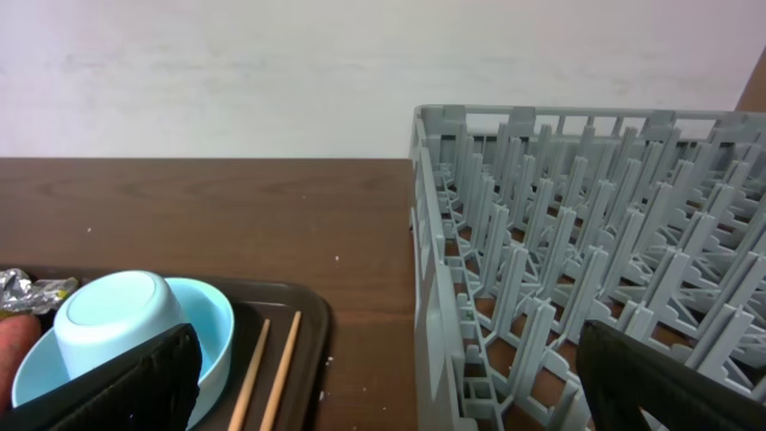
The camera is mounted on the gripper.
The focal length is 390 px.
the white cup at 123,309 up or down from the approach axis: Down.
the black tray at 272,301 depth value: 13.3 inches.
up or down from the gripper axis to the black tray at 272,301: Down.
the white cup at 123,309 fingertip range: 7.2 inches.
